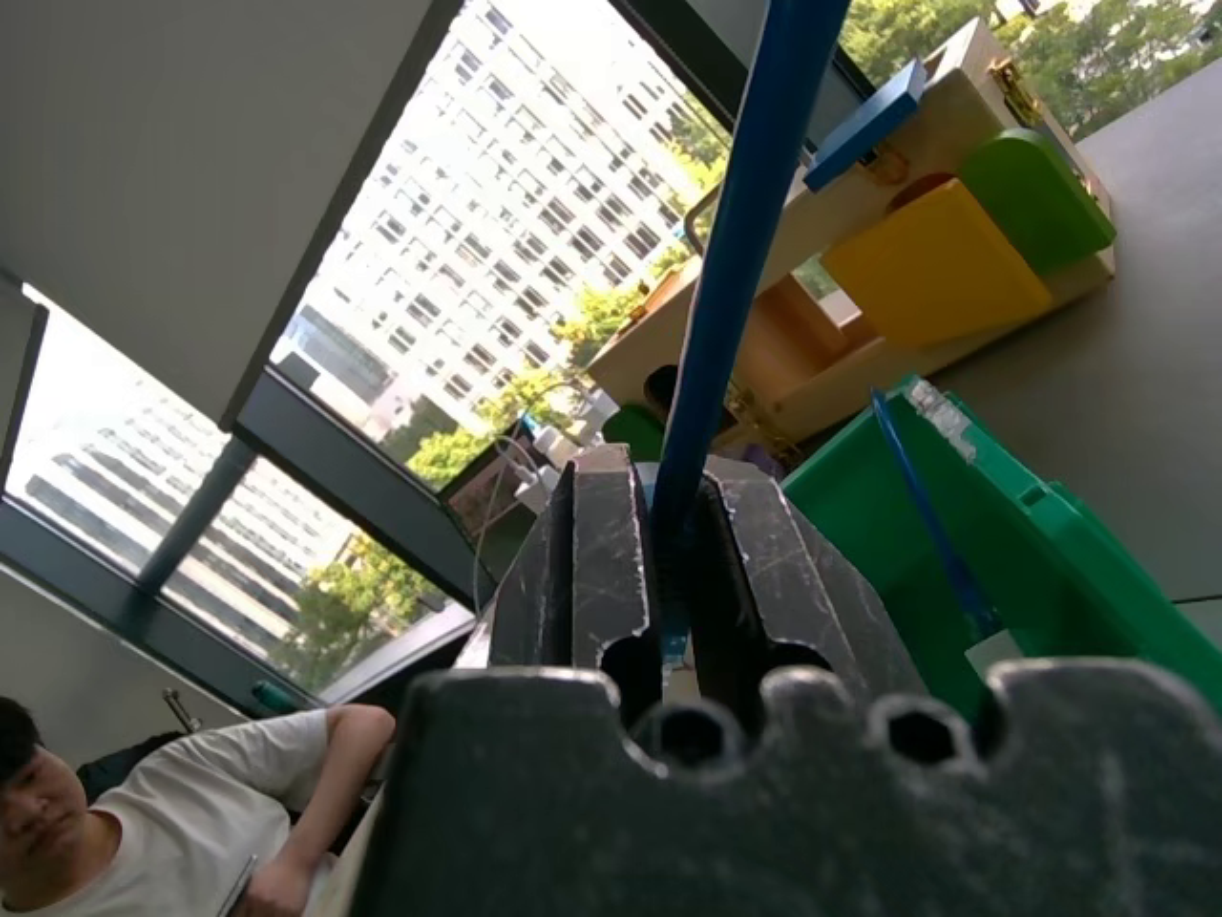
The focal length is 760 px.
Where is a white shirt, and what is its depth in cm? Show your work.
Pixel: (197, 810)
Edges: (134, 773), (240, 875)
Apparent size = sqrt((240 - 134)^2 + (875 - 773)^2) = 147 px
Physical size ≈ 21.1 cm
Distance = focal length * physical size / apparent size = 760 * 21.1 / 147 = 109.1 cm
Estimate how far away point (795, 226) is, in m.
0.437
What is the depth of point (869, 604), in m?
0.073
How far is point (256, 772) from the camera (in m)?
1.120
